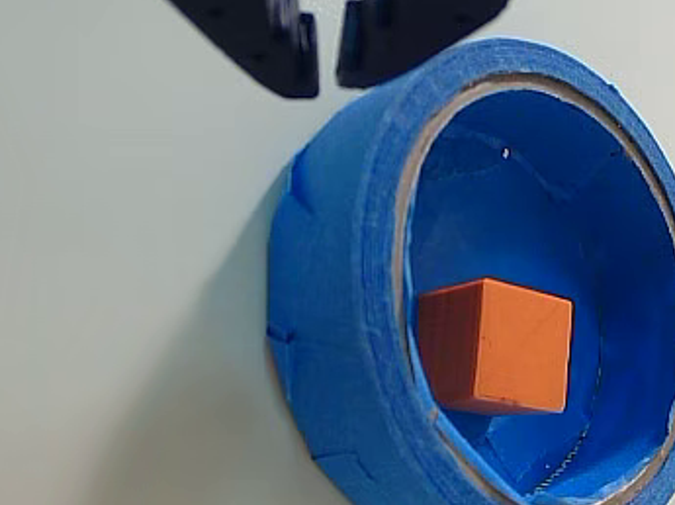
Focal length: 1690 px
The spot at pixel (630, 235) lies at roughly 0.257 meters from the camera.
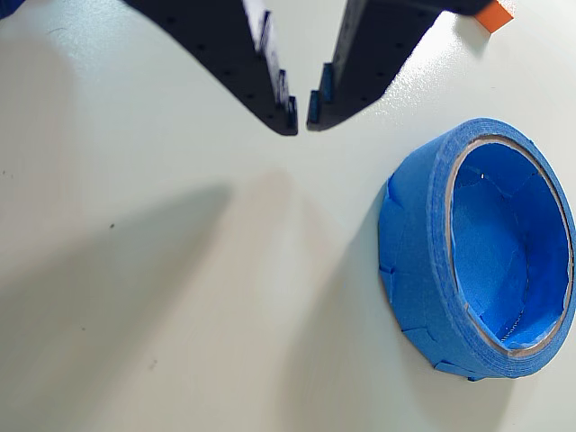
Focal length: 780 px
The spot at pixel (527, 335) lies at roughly 0.228 meters from the camera.
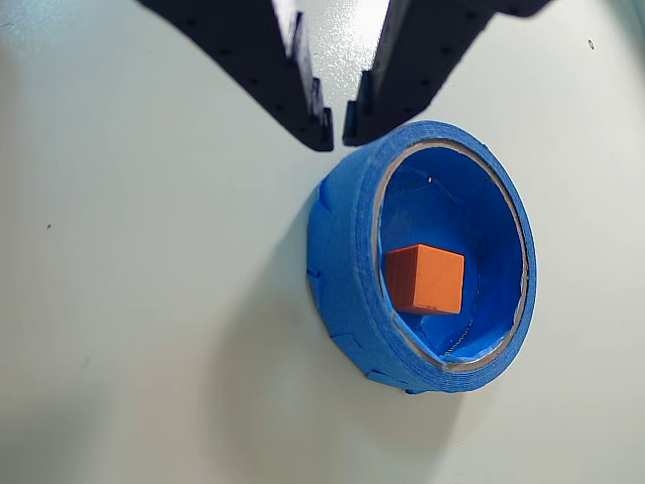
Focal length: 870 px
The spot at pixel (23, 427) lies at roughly 0.170 meters from the camera.
